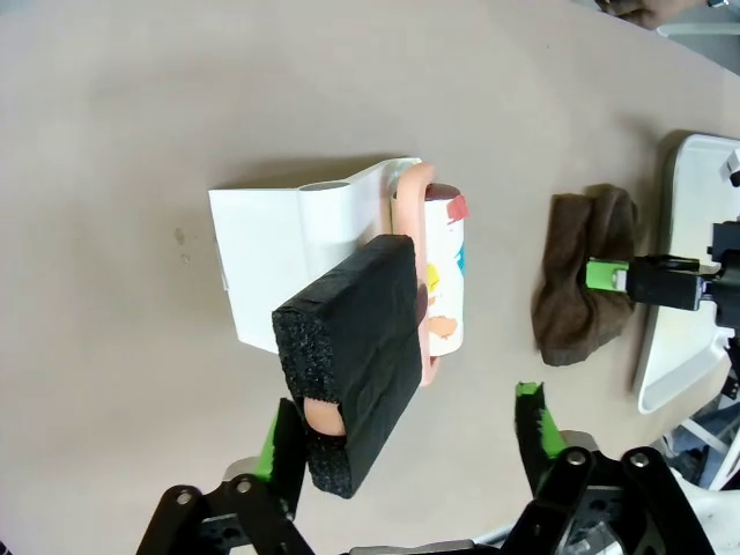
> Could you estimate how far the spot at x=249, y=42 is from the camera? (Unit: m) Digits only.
0.211
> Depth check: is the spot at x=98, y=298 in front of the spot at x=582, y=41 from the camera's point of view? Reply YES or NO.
YES.
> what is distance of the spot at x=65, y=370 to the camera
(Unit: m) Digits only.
0.237
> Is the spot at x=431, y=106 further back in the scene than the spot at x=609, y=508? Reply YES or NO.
YES.
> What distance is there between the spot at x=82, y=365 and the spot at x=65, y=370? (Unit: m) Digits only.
0.016
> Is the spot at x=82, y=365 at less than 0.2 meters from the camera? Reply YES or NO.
NO.
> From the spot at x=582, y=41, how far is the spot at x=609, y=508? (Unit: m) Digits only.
0.364
